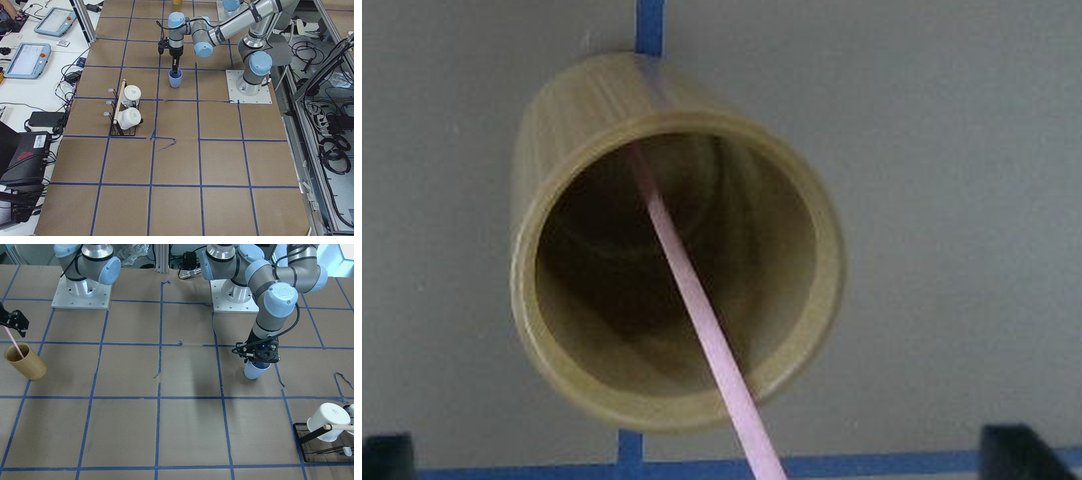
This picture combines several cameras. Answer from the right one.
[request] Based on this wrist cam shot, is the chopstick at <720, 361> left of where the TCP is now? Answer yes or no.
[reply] no
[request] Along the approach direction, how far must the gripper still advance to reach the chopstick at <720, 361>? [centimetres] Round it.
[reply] 7
